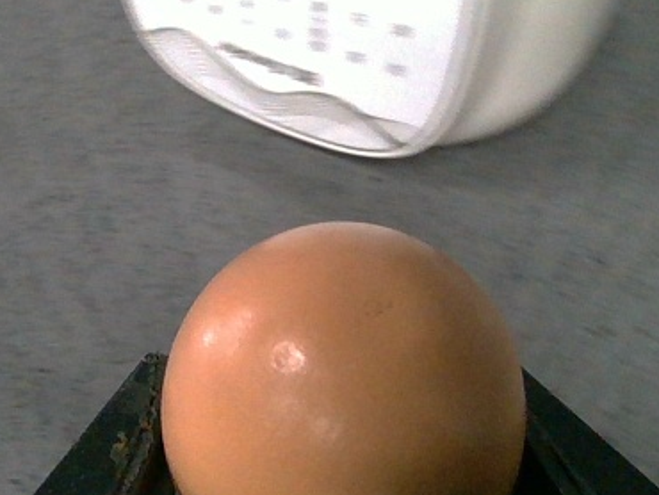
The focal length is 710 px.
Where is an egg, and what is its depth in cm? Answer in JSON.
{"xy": [346, 399], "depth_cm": 7.0}
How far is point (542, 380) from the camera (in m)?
0.24
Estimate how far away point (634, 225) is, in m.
0.28
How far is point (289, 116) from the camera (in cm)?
29.8
